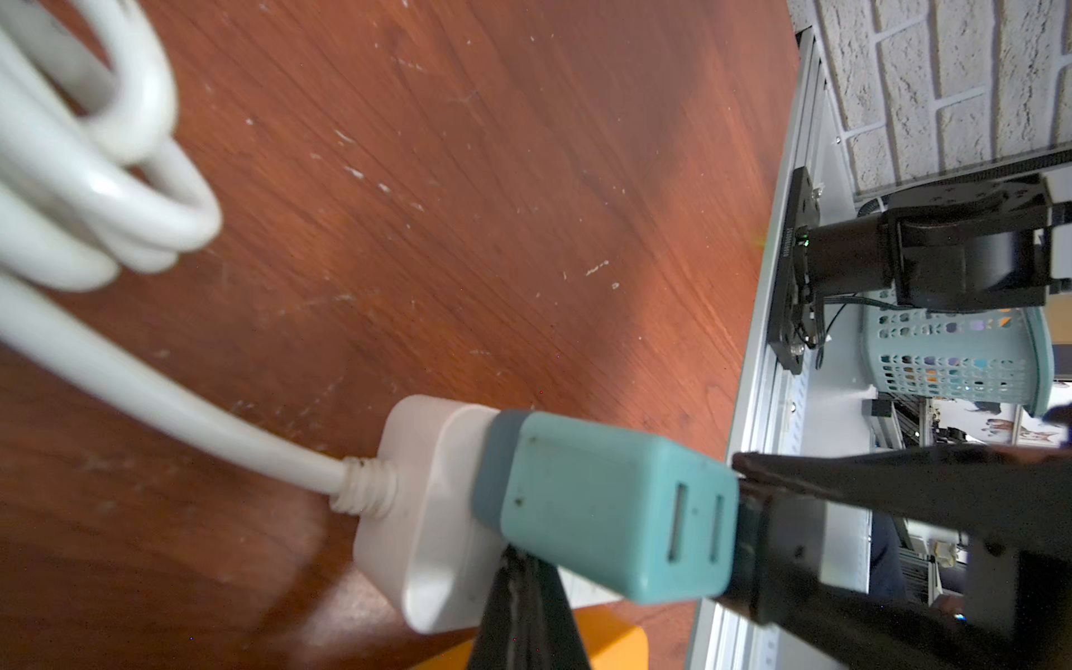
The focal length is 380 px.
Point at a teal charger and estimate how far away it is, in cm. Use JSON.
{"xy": [597, 496], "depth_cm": 6.8}
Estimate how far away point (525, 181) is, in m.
0.140
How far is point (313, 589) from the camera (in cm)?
9.4
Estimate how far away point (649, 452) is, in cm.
6.5
